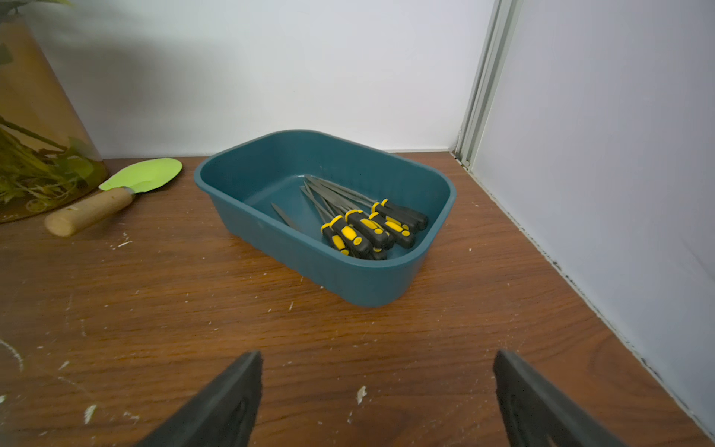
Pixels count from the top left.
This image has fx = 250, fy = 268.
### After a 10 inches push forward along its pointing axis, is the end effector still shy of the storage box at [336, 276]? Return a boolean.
False

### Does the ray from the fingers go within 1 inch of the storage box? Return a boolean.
False

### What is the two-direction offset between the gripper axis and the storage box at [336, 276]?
Left 1.2 inches and down 1.7 inches

